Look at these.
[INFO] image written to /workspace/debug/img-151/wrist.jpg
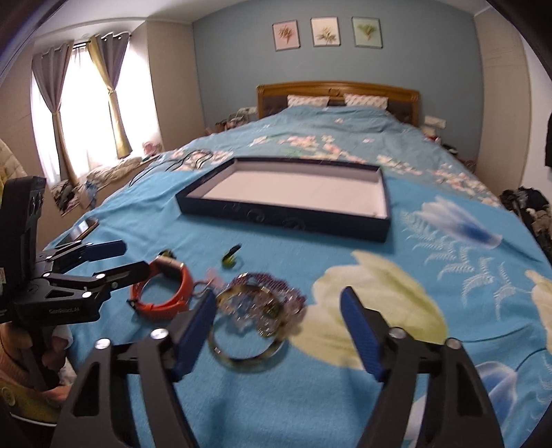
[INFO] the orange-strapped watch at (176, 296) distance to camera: 6 inches.
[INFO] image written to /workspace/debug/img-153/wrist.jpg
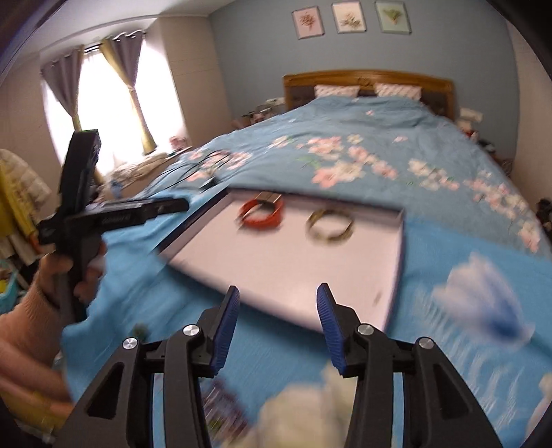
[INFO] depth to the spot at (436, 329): 6 inches.
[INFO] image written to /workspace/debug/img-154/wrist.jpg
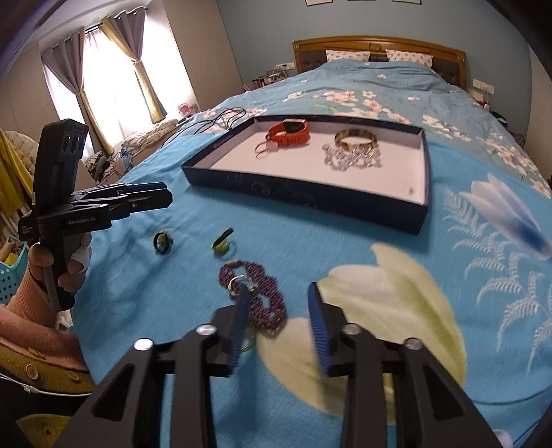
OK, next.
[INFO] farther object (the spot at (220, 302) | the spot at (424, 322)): The spot at (220, 302).
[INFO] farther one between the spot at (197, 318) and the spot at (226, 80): The spot at (226, 80).
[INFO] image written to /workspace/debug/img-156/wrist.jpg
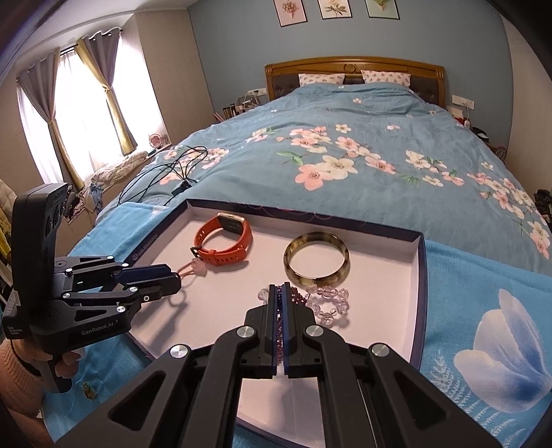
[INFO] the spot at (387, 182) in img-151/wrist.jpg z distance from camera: 13 inches.
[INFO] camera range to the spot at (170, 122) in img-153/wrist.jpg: 82 inches.
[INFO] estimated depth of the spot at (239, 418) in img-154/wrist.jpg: 4 inches.
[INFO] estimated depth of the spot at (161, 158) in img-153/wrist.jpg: 79 inches.
